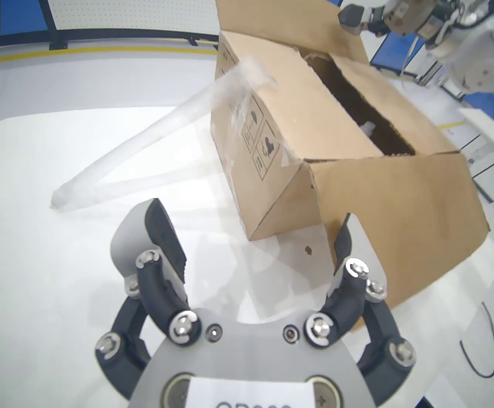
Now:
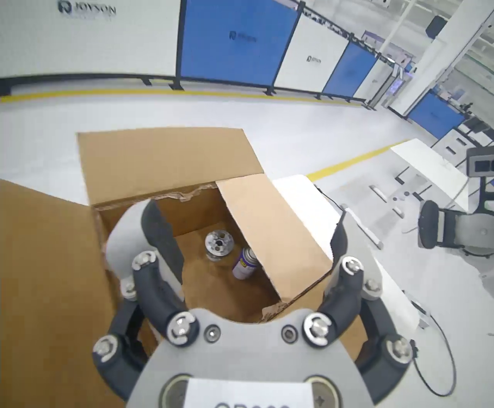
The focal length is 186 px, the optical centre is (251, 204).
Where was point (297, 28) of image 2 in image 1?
out of view
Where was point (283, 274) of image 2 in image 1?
[414, 134]
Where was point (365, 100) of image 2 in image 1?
[416, 76]
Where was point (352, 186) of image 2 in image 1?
hidden
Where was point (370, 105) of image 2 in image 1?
[422, 81]
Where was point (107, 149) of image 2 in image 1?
out of view
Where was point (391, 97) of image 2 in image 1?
[443, 77]
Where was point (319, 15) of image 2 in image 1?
out of view
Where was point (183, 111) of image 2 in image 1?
hidden
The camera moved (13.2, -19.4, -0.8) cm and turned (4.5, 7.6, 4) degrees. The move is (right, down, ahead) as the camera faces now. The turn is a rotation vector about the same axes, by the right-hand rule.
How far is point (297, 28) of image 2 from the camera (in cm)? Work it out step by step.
Same point in image 1: out of view, so can't triangulate
Depth by eye ≈ 223.0 cm
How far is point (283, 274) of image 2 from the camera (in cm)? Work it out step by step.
Same point in image 1: (414, 134)
Lens distortion: too large to triangulate
Depth by eye ≈ 27.9 cm
